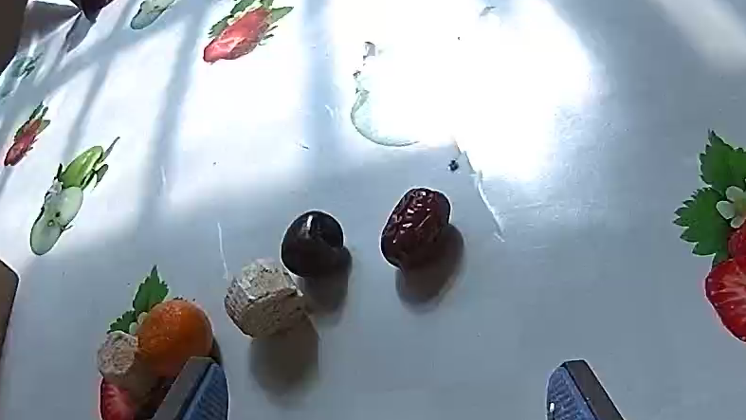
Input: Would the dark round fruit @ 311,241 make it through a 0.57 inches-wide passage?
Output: no
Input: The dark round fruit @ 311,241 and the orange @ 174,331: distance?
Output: around 3 inches
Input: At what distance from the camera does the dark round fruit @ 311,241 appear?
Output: around 9 inches
